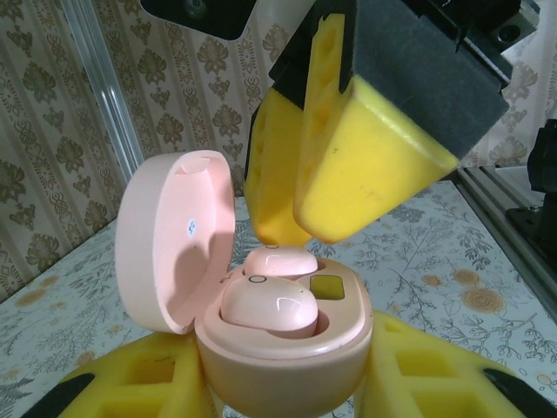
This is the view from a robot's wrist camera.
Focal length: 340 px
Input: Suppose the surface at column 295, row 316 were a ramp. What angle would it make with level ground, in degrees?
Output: 37°
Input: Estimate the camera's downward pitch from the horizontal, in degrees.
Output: 24°
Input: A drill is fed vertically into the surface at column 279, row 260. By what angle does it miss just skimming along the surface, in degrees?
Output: 66°
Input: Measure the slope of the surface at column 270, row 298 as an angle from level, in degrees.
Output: 9°
